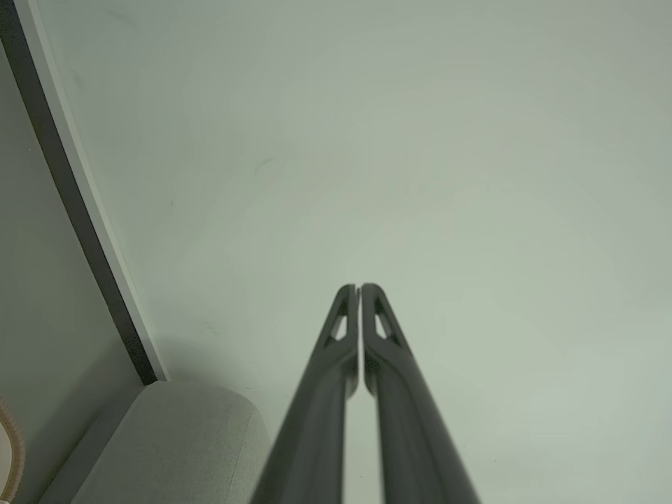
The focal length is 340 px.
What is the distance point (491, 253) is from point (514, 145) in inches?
7.94

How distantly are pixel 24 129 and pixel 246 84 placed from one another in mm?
365

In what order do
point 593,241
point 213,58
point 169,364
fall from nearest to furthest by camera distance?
1. point 213,58
2. point 593,241
3. point 169,364

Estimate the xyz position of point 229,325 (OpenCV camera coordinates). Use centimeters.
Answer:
(-23.4, 16.3, 75.5)

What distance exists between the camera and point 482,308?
705 mm

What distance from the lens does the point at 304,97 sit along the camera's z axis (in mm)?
530

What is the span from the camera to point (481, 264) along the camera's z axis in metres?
0.655

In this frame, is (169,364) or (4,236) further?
(169,364)

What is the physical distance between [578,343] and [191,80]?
92.8 centimetres

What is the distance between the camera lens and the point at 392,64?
1.651ft

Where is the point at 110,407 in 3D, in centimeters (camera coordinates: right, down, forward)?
(-44.8, 30.9, 66.3)

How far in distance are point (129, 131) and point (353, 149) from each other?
36.6cm

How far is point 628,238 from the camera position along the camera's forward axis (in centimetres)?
61.0

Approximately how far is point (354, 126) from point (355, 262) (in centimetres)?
24.9

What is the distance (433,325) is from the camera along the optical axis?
28.84 inches

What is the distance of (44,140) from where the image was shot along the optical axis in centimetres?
57.0

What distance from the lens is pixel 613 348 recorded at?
0.737 meters

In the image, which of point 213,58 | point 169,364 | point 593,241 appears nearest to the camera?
point 213,58

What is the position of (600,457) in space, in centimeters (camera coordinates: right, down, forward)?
(80.7, 62.7, 93.8)

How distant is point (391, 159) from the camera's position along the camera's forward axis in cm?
56.9

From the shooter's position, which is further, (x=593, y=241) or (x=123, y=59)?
(x=593, y=241)

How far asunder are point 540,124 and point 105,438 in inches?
36.03
